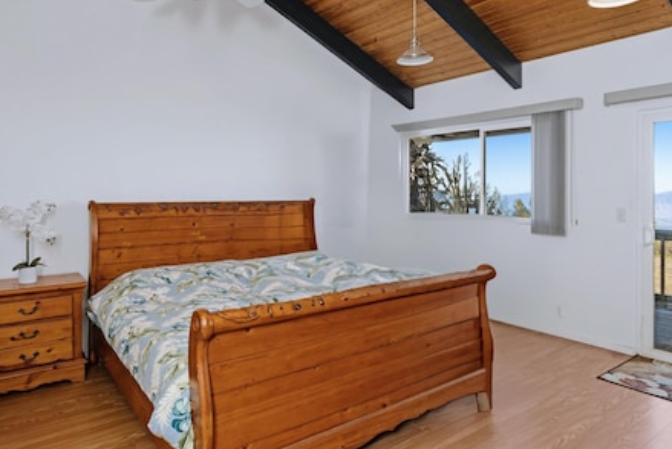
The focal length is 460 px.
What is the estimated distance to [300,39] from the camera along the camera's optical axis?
5.00 meters

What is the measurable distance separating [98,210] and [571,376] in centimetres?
380

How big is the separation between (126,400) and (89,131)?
210 cm

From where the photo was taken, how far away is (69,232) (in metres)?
3.61

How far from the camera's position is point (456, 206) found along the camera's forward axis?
530 centimetres

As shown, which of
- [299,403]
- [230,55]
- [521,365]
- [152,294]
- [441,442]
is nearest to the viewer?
[299,403]

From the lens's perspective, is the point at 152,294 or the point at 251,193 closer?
the point at 152,294

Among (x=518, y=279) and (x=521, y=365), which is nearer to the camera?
(x=521, y=365)

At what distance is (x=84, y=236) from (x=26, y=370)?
1.07 meters

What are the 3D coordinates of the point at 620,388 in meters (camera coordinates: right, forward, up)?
(1.95, 3.26, -1.12)

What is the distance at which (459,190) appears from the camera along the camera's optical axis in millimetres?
5266

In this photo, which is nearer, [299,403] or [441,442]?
[299,403]

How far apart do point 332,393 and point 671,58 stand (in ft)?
11.8

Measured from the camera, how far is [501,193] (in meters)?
4.88

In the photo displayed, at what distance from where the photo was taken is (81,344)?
334cm

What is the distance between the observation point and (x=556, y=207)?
429 centimetres

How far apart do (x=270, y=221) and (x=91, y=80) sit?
195 centimetres

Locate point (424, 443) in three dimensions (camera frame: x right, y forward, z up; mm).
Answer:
(474, 2532, -1171)

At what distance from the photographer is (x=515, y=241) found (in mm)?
4687

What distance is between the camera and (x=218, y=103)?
4.36 meters

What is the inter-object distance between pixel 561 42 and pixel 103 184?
162 inches

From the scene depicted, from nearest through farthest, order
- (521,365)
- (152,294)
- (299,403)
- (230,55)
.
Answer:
1. (299,403)
2. (152,294)
3. (521,365)
4. (230,55)

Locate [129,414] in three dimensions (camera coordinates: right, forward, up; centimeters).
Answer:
(-126, 282, -115)
